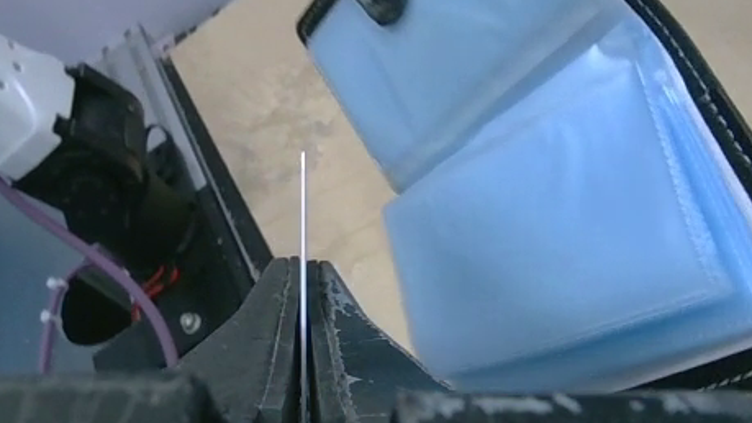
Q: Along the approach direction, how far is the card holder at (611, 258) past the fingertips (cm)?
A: Roughly 0.8cm.
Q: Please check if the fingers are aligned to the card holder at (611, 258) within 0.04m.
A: No.
